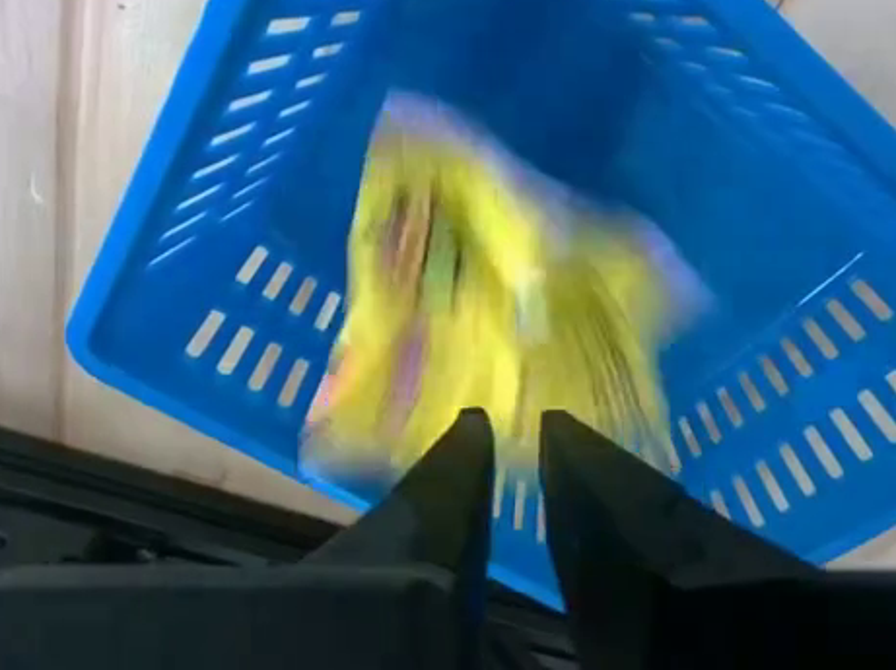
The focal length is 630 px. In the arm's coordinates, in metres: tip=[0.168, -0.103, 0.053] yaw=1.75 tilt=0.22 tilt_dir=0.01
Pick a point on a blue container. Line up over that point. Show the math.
Blue container: pixel (869, 377)
Where the gripper would land: (507, 266)
Error right in the image: about 0.080 m
Error up in the image: about -0.011 m
Image right, in the arm's axes = (cos(yaw), sin(yaw)) = (cos(1.75), sin(1.75)) = (-0.178, 0.984)
Image up, in the arm's axes = (-sin(yaw), cos(yaw)) = (-0.984, -0.178)
Move = error right * image right + error up * image up = 0.080 * (-0.178, 0.984) + (-0.011) * (-0.984, -0.178) = (-0.003, 0.081) m
Goal = tip + move = (0.168, -0.103) + (-0.003, 0.081) = (0.165, -0.022) m
Length of the move = sqrt((-0.003)^2 + 0.081^2) = 0.081 m
Lined up already (within 0.02 m)? 0.081 >= 0.02, so no
